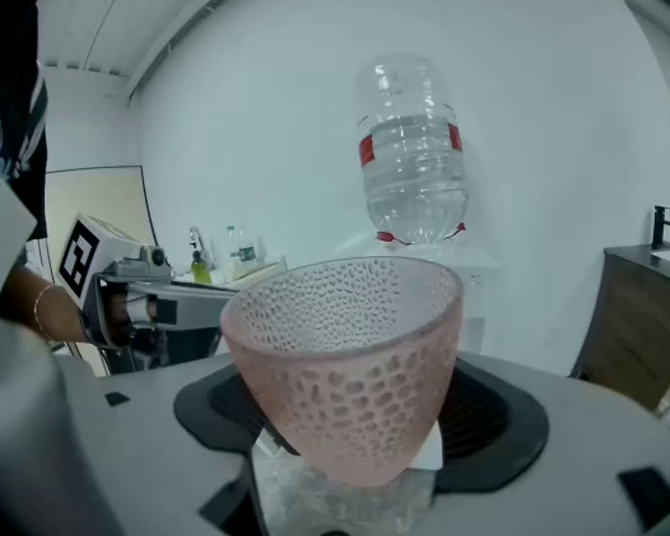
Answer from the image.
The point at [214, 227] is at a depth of 99.2 cm.
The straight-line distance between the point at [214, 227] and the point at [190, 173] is 40.3 cm.
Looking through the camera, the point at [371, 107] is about 30.8 cm away.
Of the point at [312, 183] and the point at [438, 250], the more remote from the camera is the point at [312, 183].
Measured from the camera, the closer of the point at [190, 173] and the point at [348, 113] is the point at [348, 113].
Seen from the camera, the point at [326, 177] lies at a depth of 68.1 cm.
